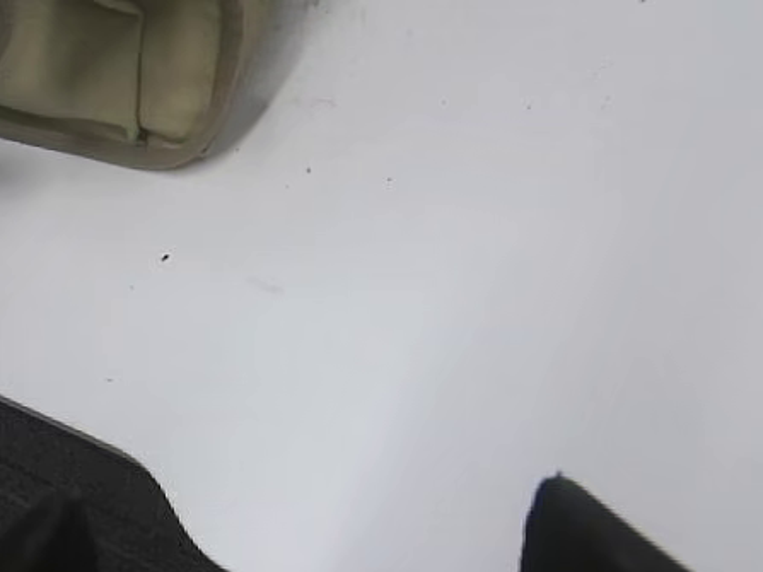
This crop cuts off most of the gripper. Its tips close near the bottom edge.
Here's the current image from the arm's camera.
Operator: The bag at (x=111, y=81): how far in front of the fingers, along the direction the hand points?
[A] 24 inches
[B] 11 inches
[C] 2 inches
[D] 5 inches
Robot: B
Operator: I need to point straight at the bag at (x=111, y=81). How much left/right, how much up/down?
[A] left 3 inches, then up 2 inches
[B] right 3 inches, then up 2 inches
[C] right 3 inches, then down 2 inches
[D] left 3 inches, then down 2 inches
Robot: A
